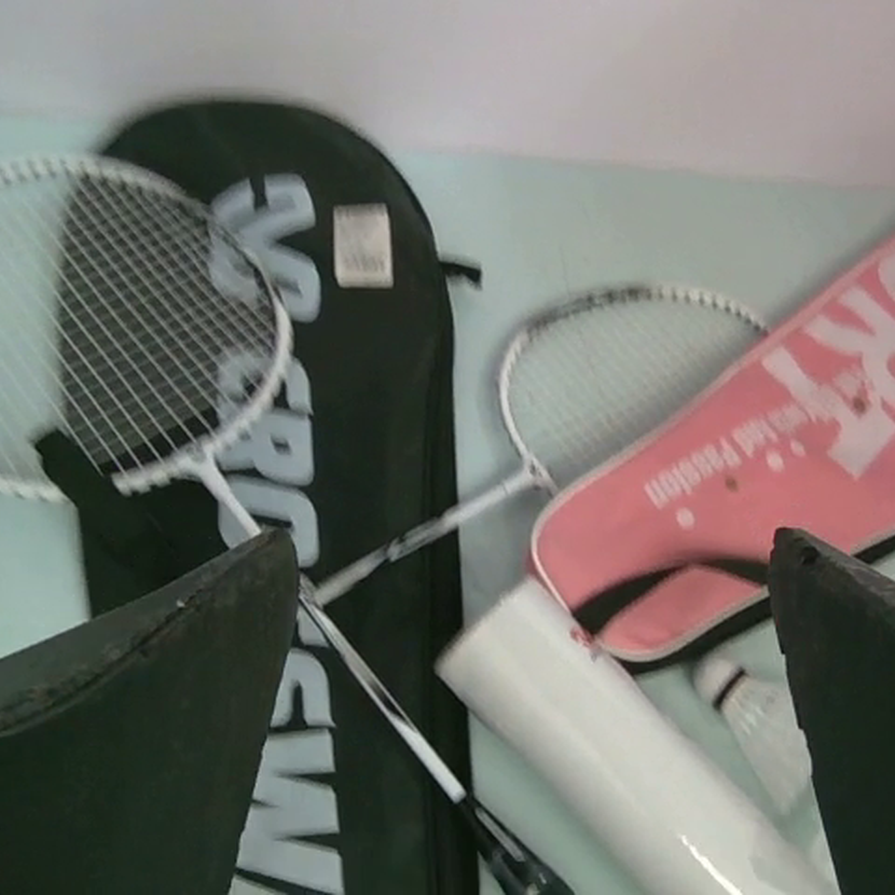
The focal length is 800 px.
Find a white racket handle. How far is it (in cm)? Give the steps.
Position in the image: (528, 480)
Opposite edges: (314, 594), (543, 473)
Span in the image = sqrt((543 - 314)**2 + (594 - 473)**2) = 259 px
Physical span ~ 14.6 cm
Depth = focal length * physical span / span in the image = 800 * 14.6 / 259 = 45.1 cm
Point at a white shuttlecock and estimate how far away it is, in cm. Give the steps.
Position in the image: (754, 703)
Opposite edges: (720, 657), (806, 786)
Span in the image = sqrt((806 - 720)**2 + (786 - 657)**2) = 155 px
Physical span ~ 7.6 cm
Depth = focal length * physical span / span in the image = 800 * 7.6 / 155 = 39.2 cm
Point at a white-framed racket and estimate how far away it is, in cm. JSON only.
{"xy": [621, 353], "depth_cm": 55.6}
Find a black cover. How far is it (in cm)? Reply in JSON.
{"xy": [342, 465], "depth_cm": 45.2}
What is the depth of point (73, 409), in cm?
43.0
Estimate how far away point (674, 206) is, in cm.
66.8
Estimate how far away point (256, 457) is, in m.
0.441
